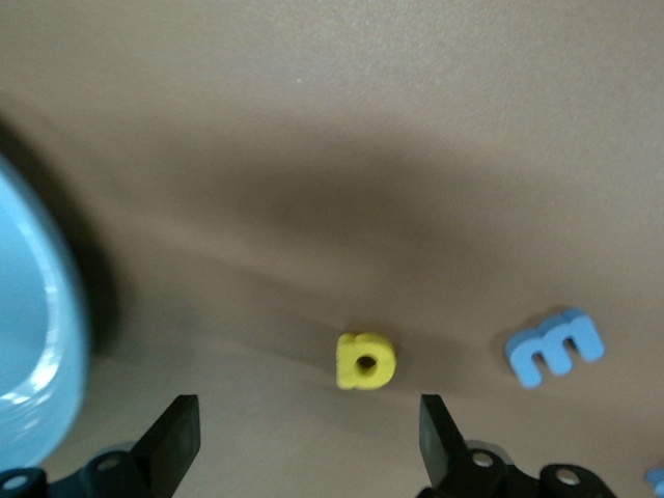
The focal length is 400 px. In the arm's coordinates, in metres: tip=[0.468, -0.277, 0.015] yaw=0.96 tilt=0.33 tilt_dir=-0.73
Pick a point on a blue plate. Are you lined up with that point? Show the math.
Blue plate: at (45, 407)
Going straight down, the gripper lands at: (314, 372)
Gap right in the picture ≈ -0.112 m
Gap up in the picture ≈ -0.002 m
Picture right, in the arm's axes = (cos(yaw), sin(yaw)) = (cos(0.96), sin(0.96)) = (0.574, 0.819)
Picture up, in the arm's axes = (-sin(yaw), cos(yaw)) = (-0.819, 0.574)
Move = gap right * picture right + gap up * picture up = -0.112 * (0.574, 0.819) + (-0.002) * (-0.819, 0.574) = (-0.063, -0.093) m
Goal = tip + move = (0.468, -0.277) + (-0.063, -0.093) = (0.405, -0.370) m
Length of the move = sqrt((-0.063)^2 + (-0.093)^2) = 0.112 m
Lined up (within 0.02 m)? 0.112 >= 0.02, so no
